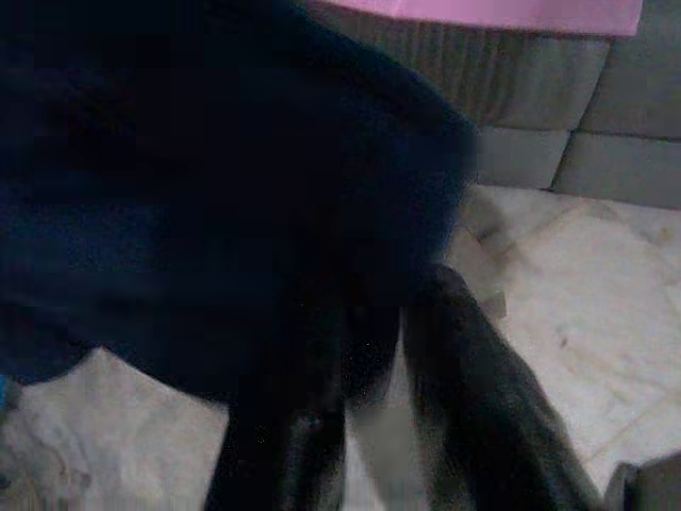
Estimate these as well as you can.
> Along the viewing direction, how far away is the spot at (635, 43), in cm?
54.5 cm.
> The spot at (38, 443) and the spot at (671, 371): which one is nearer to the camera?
The spot at (671, 371).
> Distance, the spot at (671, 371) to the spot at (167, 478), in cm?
83.3 cm.
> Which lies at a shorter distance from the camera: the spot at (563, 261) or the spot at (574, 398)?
The spot at (574, 398).
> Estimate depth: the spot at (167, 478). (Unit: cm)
70.7 cm.
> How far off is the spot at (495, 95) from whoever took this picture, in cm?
64.4 cm.
